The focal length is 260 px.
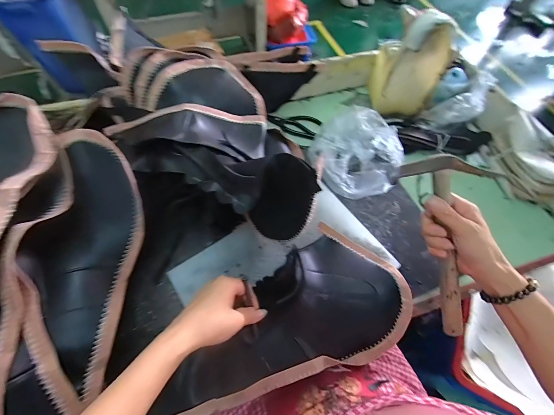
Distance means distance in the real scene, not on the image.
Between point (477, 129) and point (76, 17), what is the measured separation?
166.8 centimetres

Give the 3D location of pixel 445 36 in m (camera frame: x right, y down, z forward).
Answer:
(0.302, -0.308, 0.467)

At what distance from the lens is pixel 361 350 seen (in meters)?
0.350

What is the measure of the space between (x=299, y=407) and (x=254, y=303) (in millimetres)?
165

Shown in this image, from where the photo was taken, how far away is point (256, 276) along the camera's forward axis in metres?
0.397

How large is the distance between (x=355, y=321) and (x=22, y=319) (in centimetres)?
39.1

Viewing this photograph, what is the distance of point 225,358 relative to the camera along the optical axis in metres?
0.326

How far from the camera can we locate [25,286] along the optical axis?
11.19 inches

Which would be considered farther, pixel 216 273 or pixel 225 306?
pixel 216 273

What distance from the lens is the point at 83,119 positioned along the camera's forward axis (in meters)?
0.473

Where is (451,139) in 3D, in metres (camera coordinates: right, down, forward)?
(0.373, -0.145, 0.555)

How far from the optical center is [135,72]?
43.8cm

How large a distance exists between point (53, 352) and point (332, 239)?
37.4cm

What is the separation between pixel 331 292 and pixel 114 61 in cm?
55.0

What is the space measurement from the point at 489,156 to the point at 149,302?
69.9 centimetres

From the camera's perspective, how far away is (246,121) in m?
0.446

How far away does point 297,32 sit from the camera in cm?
165.4

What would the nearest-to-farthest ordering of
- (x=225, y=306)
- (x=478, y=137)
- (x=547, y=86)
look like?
1. (x=225, y=306)
2. (x=478, y=137)
3. (x=547, y=86)

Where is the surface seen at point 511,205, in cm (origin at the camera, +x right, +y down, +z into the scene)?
(47.5, -0.4, 52.8)

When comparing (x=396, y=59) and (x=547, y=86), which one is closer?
(x=396, y=59)

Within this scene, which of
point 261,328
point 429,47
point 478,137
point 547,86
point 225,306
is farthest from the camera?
point 547,86

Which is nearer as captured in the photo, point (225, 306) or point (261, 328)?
point (225, 306)

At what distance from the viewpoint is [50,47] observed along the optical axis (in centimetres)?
48.4
